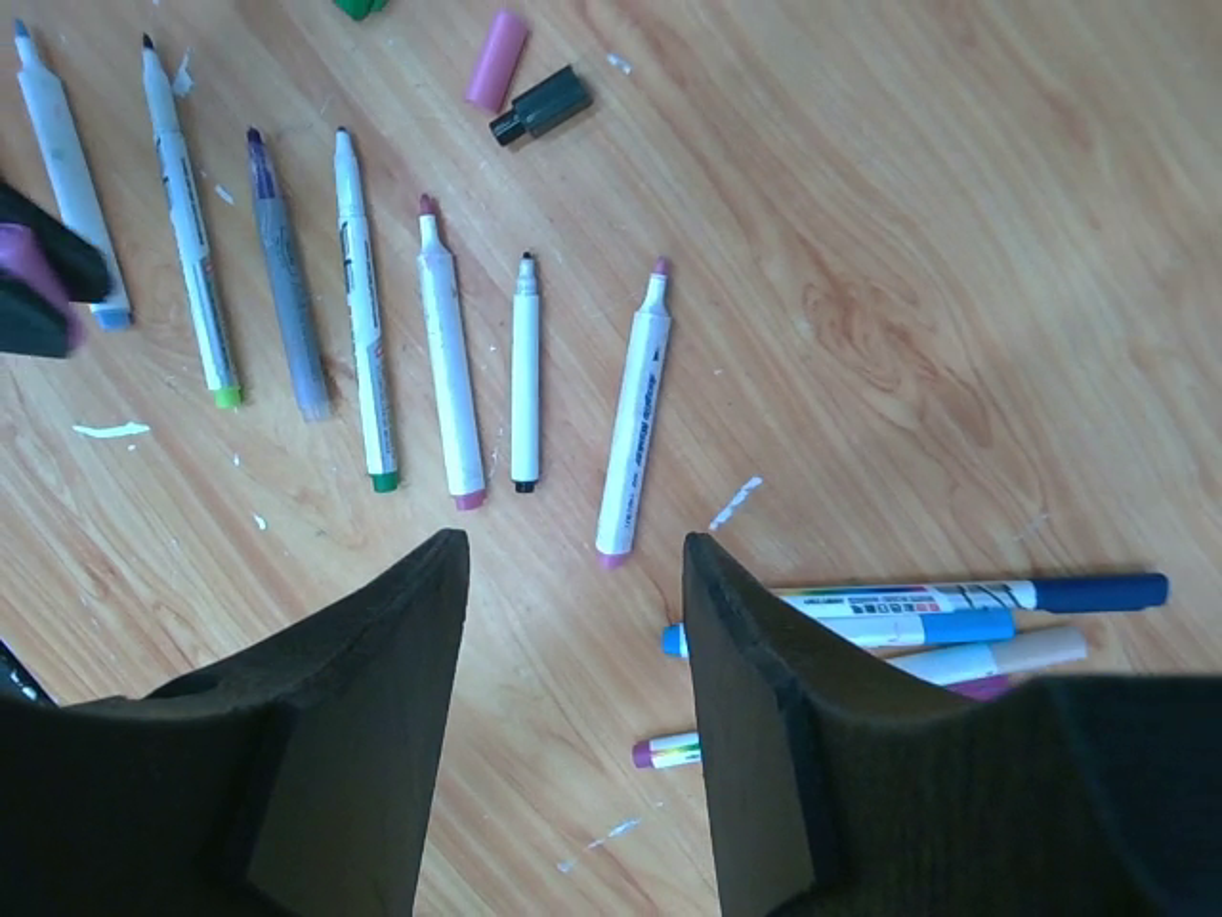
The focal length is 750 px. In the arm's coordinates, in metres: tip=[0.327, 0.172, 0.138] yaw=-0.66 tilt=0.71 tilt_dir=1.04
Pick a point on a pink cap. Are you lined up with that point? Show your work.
Pink cap: at (506, 37)
Where the gripper would land, going straight down: (623, 453)
Offset right in the picture ≈ -0.039 m
Offset up in the picture ≈ 0.139 m
Picture right, in the arm's axes = (cos(yaw), sin(yaw)) = (cos(-0.66), sin(-0.66)) = (0.790, -0.613)
Picture up, in the arm's axes = (-sin(yaw), cos(yaw)) = (0.613, 0.790)
Move = offset right × picture right + offset up × picture up = -0.039 × (0.790, -0.613) + 0.139 × (0.613, 0.790) = (0.054, 0.134) m
Target = tip + move = (0.327, 0.172) + (0.054, 0.134) = (0.381, 0.306) m
Distance to move = √(0.054² + 0.134²) = 0.144 m
Lined up (within 0.02 m)? 0.144 ≥ 0.02, so no
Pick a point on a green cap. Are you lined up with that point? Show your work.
Green cap: at (226, 396)
Where the gripper would land, going straight down: (623, 453)
Offset right in the picture ≈ -0.151 m
Offset up in the picture ≈ 0.018 m
Picture right, in the arm's axes = (cos(yaw), sin(yaw)) = (cos(-0.66), sin(-0.66)) = (0.790, -0.613)
Picture up, in the arm's axes = (-sin(yaw), cos(yaw)) = (0.613, 0.790)
Move = offset right × picture right + offset up × picture up = -0.151 × (0.790, -0.613) + 0.018 × (0.613, 0.790) = (-0.108, 0.107) m
Target = tip + move = (0.327, 0.172) + (-0.108, 0.107) = (0.219, 0.279) m
Distance to move = √((-0.108)² + 0.107²) = 0.152 m
Lined up (within 0.02 m)? 0.152 ≥ 0.02, so no
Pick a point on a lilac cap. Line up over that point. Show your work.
Lilac cap: at (44, 285)
Where the gripper would land, going straight down: (623, 453)
Offset right in the picture ≈ -0.125 m
Offset up in the picture ≈ 0.054 m
Picture right, in the arm's axes = (cos(yaw), sin(yaw)) = (cos(-0.66), sin(-0.66)) = (0.790, -0.613)
Picture up, in the arm's axes = (-sin(yaw), cos(yaw)) = (0.613, 0.790)
Move = offset right × picture right + offset up × picture up = -0.125 × (0.790, -0.613) + 0.054 × (0.613, 0.790) = (-0.066, 0.119) m
Target = tip + move = (0.327, 0.172) + (-0.066, 0.119) = (0.261, 0.291) m
Distance to move = √((-0.066)² + 0.119²) = 0.136 m
Lined up before the move (within 0.02 m)? 0.136 ≥ 0.02, so no
